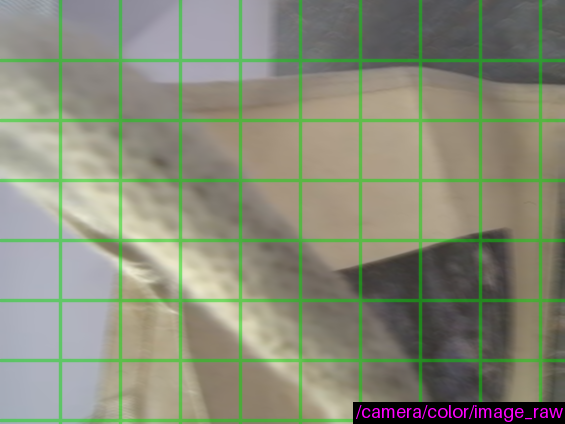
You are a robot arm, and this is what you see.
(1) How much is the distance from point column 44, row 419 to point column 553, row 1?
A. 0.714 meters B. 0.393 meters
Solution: A. 0.714 meters
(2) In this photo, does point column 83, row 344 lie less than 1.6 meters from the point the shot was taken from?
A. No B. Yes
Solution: B. Yes
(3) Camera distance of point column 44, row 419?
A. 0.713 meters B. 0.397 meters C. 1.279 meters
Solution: A. 0.713 meters
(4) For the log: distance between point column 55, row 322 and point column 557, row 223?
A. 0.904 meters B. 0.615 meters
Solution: B. 0.615 meters
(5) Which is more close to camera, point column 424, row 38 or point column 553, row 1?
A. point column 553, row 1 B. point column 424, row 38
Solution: A. point column 553, row 1
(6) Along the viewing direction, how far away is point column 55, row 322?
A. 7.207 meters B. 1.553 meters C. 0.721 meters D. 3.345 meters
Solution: C. 0.721 meters
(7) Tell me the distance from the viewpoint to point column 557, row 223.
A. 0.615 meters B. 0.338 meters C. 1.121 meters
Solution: B. 0.338 meters
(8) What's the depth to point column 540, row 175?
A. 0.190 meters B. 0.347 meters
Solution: B. 0.347 meters
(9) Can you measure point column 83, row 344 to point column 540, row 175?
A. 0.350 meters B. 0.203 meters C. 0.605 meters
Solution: C. 0.605 meters
